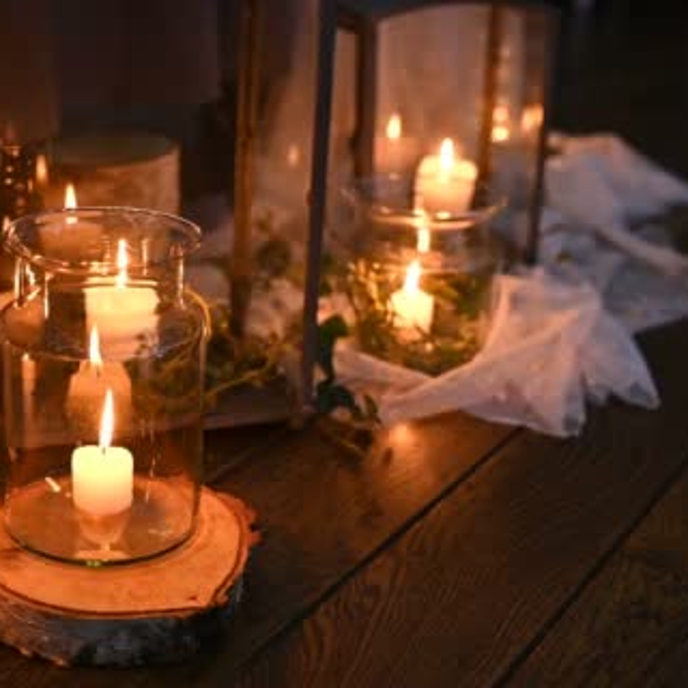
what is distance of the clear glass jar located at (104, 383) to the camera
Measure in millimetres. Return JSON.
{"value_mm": 1581}
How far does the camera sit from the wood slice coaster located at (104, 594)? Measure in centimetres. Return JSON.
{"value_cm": 141.9}
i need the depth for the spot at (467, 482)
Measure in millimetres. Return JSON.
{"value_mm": 1675}
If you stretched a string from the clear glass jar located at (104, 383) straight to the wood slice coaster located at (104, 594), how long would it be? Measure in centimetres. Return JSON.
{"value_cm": 20.9}
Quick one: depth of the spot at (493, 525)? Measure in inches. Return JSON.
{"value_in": 63.4}
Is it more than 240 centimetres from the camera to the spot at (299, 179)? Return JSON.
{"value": false}
